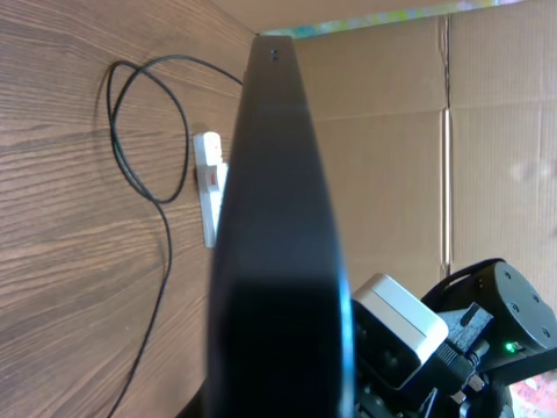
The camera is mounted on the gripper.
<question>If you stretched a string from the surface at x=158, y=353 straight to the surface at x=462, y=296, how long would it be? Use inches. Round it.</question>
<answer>Around 18 inches.</answer>
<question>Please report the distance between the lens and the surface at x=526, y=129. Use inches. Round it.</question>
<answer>Around 34 inches.</answer>
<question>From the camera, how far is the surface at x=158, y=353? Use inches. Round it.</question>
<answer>Around 22 inches.</answer>
